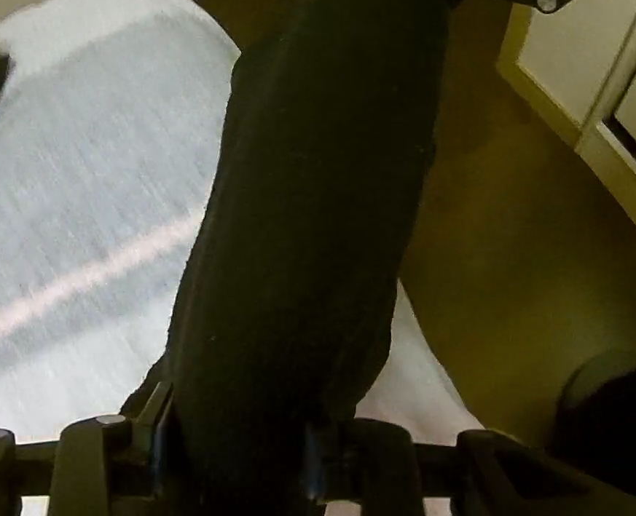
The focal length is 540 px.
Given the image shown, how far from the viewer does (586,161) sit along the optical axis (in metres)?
1.26

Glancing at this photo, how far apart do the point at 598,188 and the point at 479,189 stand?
335mm

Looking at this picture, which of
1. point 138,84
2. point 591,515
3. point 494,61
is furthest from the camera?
point 494,61

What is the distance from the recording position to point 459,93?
140.0 centimetres

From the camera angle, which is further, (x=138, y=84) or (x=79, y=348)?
(x=138, y=84)

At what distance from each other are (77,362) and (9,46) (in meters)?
0.51

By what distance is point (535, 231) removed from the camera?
1210 mm

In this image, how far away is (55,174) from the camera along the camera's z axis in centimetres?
55.9

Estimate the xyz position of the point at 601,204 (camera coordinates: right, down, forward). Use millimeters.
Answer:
(718, -140, 1236)

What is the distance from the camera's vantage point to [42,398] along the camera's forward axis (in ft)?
1.46

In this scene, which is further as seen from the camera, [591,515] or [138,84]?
[138,84]

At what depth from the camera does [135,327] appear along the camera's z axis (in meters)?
0.48

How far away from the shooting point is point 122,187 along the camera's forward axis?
1.794 feet

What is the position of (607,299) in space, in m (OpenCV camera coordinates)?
(0.674, 0.088, 1.132)

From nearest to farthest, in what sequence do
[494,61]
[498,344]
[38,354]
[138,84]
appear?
[38,354] → [138,84] → [498,344] → [494,61]

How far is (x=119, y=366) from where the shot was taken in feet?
1.51

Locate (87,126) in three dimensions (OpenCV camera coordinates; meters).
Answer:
(-0.268, -0.159, 0.587)

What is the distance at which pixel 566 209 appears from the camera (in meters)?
1.23

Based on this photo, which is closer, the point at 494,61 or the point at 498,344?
the point at 498,344

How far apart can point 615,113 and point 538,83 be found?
23.9 centimetres

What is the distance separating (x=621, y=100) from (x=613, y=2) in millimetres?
241

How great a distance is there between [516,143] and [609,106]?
0.28 meters

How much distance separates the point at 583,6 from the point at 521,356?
0.79 meters
